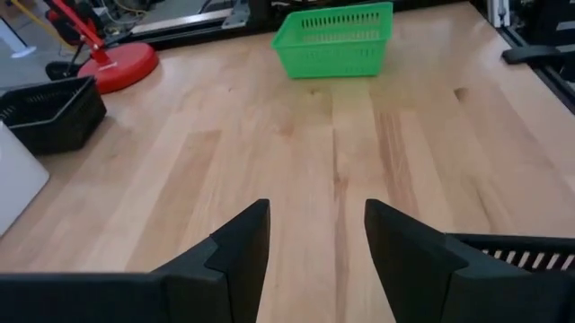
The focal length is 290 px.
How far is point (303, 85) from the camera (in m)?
0.41
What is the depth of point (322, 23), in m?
0.45
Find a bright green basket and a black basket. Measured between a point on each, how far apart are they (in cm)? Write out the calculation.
Bright green basket: at (354, 25), depth: about 43.6 cm
Black basket: at (39, 107), depth: about 46.1 cm
Difference across the image: about 51.2 cm
Depth difference = 46.1 - 43.6 = 2.5 cm
Distance = sqrt(difference across the image^2 + depth difference^2) = sqrt(51.2^2 + 2.5^2) = 51.3 cm
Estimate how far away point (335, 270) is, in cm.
22.5
